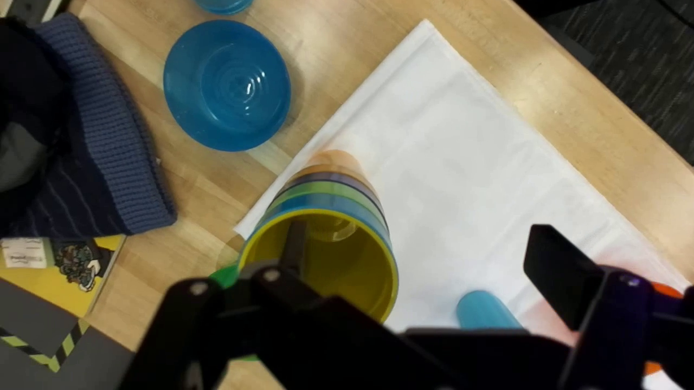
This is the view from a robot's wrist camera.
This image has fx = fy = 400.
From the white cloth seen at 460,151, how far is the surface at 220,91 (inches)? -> 10.4 in.
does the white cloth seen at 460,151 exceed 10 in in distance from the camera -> Yes.
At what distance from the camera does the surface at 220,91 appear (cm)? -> 42.1 cm.
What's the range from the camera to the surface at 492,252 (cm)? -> 46.1 cm.
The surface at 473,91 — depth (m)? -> 0.410 m.
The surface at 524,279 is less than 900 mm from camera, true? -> Yes.
